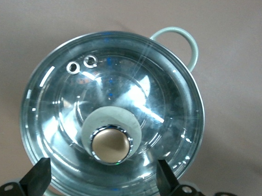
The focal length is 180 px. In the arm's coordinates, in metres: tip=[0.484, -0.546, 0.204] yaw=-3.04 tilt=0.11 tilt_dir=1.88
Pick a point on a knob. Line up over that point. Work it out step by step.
Knob: pixel (112, 144)
Going straight down, the gripper lands at: (104, 160)
Error right in the image ≈ 0.009 m
Error up in the image ≈ 0.017 m
Image right, in the arm's axes = (cos(yaw), sin(yaw)) = (cos(-3.04), sin(-3.04)) = (-0.995, -0.101)
Image up, in the arm's axes = (-sin(yaw), cos(yaw)) = (0.101, -0.995)
Move = error right × image right + error up × image up = 0.009 × (-0.995, -0.101) + 0.017 × (0.101, -0.995) = (-0.007, -0.018) m
Target = tip + move = (0.484, -0.546) + (-0.007, -0.018) = (0.477, -0.564) m
Distance to move = √((-0.007)² + (-0.018)²) = 0.019 m
Lined up before the move (within 0.02 m)? 0.019 < 0.02, so yes
